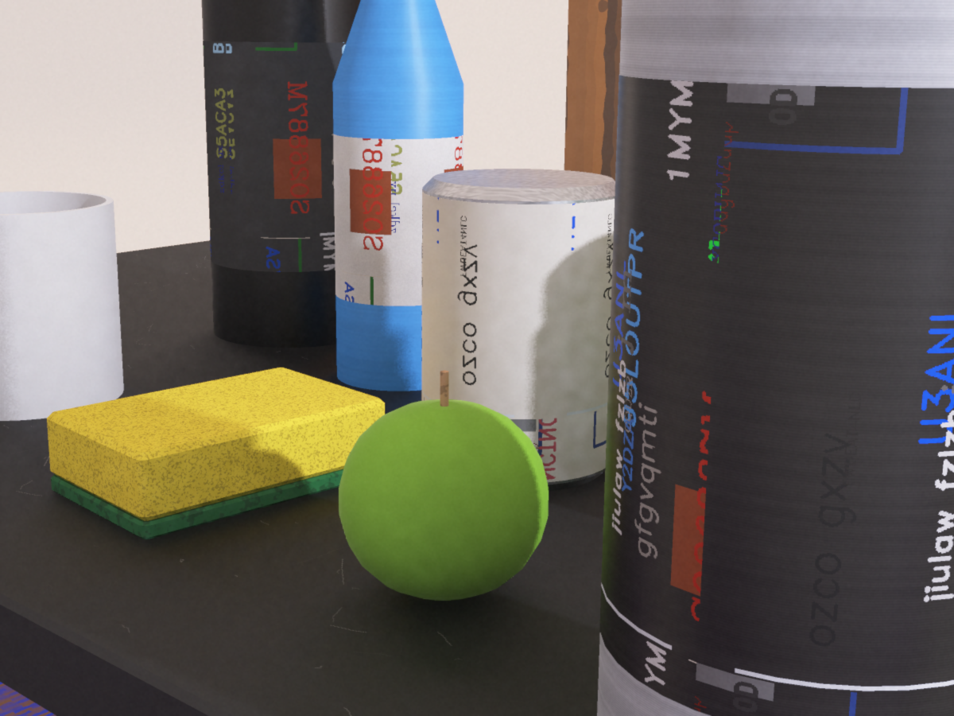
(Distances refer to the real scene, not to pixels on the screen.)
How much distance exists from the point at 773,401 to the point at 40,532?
29.4 centimetres

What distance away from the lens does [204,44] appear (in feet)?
2.28

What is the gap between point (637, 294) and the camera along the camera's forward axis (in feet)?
0.82

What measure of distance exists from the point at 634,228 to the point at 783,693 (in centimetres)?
8.8

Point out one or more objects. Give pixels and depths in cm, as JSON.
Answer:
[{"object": "mug", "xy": [57, 303], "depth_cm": 56.8}, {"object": "can", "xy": [523, 305], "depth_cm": 46.9}]

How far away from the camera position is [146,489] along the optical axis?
437 millimetres

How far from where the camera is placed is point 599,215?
47.3 centimetres

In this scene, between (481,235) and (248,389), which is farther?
(248,389)

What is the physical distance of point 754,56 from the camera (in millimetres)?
222

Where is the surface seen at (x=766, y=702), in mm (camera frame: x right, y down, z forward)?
(52, 62, 245)

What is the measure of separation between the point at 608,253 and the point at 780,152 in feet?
0.85

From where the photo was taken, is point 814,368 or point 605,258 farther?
point 605,258

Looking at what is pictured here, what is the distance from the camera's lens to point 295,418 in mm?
476

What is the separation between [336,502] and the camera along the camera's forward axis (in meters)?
0.48

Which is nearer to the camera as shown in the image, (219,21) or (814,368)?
(814,368)

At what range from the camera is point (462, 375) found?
1.583 ft

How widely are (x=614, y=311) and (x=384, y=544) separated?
0.14 m

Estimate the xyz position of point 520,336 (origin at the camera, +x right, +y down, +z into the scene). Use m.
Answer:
(0.015, -0.008, 0.472)
